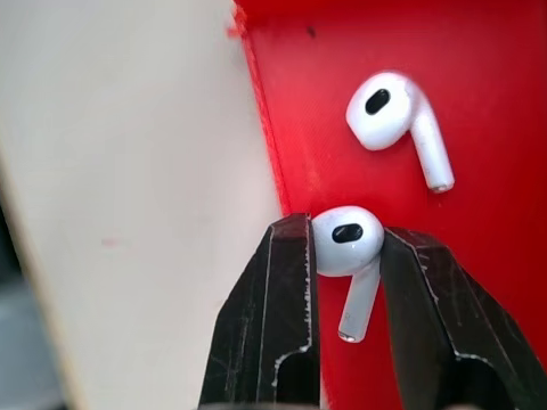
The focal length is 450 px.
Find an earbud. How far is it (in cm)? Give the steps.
Location: (390, 106)
Edges: (356, 93), (446, 151)
Size in pixels = √((446 - 356)² + (151 - 93)²) = 107 px
True size ≈ 2.5 cm
Depth = focal length · true size / size in pixels = 450 · 2.5 / 107 = 10.5 cm
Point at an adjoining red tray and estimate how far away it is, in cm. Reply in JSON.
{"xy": [511, 26], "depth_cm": 10.1}
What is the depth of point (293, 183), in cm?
11.1
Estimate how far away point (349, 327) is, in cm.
10.7
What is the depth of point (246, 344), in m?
0.062
